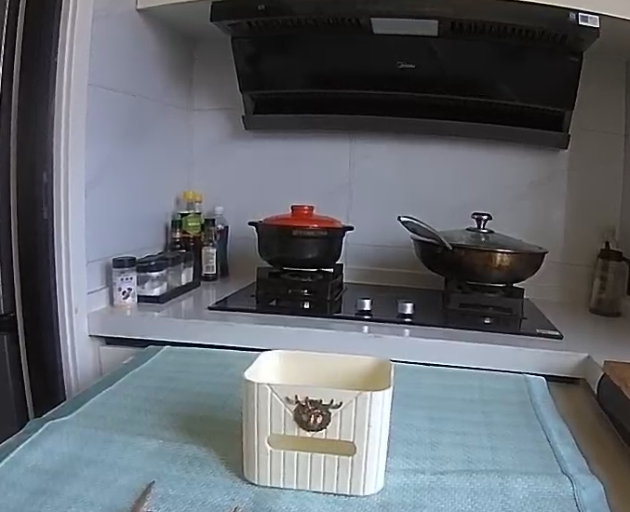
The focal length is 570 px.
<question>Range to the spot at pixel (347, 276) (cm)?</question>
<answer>Approx. 166.7 centimetres.</answer>
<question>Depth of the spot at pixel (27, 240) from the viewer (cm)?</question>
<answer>Approx. 111.4 centimetres.</answer>
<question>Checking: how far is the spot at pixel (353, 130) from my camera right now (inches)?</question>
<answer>Approx. 63.9 inches.</answer>
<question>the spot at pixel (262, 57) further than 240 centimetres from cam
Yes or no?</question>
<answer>No.</answer>
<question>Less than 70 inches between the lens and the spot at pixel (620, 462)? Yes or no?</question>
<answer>Yes.</answer>
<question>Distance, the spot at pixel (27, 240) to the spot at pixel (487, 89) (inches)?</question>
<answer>Approx. 45.2 inches.</answer>
